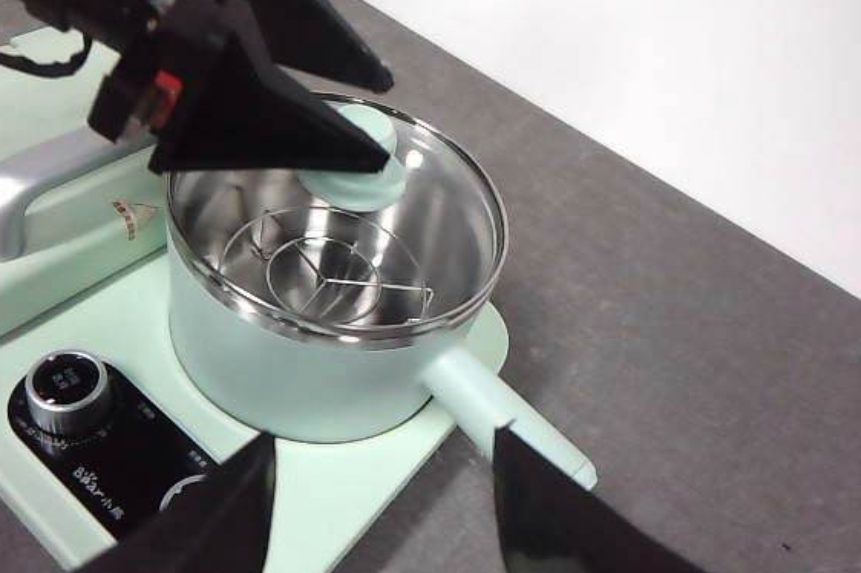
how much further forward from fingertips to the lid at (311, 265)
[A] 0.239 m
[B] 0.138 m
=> A
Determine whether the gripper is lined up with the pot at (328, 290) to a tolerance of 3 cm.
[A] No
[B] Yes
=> A
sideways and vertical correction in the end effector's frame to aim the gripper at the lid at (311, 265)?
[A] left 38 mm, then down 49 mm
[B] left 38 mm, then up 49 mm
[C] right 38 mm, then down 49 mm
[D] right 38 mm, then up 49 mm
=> A
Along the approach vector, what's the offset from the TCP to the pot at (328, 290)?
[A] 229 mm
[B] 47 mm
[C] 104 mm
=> A
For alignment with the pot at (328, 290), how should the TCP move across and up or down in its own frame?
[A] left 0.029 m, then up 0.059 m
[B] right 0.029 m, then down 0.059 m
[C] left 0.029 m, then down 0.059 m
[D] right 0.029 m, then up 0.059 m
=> C
